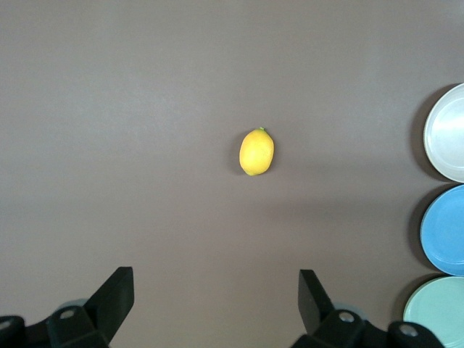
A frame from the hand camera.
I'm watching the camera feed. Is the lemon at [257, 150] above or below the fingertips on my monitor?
Above.
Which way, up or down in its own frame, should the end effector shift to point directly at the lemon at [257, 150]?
Up.
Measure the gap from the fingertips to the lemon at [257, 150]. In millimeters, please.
366 millimeters.
